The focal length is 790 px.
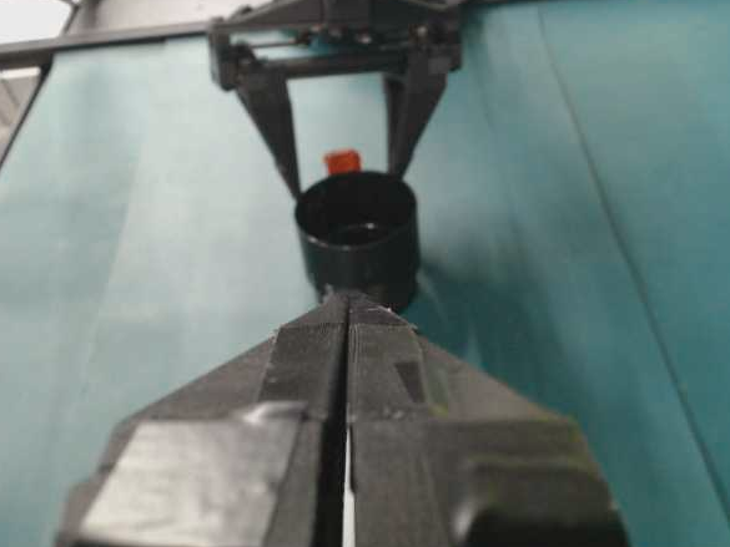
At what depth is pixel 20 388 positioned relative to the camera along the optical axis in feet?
1.529

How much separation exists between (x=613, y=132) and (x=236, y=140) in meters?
0.297

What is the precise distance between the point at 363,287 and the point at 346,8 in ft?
0.473

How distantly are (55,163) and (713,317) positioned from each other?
1.678ft

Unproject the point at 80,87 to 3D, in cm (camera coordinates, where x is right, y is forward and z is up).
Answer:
(-26.5, 74.0, 17.4)

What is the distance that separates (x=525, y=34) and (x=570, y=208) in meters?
0.262

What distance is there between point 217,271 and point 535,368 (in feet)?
0.726

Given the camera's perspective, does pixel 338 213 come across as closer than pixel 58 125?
Yes

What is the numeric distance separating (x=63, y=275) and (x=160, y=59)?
0.307 m

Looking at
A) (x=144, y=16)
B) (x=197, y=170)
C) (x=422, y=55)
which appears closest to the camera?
(x=422, y=55)

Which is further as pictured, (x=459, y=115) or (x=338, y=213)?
(x=459, y=115)

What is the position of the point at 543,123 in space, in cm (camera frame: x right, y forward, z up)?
(14.0, 61.6, 11.8)

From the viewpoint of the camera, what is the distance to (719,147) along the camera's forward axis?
0.570m

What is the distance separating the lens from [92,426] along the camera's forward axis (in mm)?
438

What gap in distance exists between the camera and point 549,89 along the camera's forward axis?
65.4 centimetres

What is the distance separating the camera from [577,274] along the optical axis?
48.8cm

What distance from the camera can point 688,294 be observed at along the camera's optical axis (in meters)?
0.464

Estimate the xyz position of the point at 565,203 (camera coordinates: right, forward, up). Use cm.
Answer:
(13.9, 54.0, 4.8)

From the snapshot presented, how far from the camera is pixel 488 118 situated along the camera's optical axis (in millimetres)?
629

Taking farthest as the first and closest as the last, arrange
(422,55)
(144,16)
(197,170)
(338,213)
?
(144,16)
(197,170)
(338,213)
(422,55)

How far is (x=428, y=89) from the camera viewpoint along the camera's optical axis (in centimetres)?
43.9

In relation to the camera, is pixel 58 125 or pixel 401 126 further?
pixel 58 125

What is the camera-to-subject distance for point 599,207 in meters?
0.534
